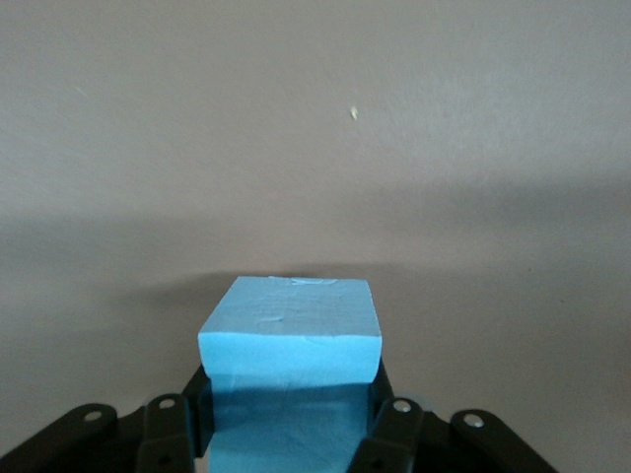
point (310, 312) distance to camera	14.4 centimeters.
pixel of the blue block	(289, 335)
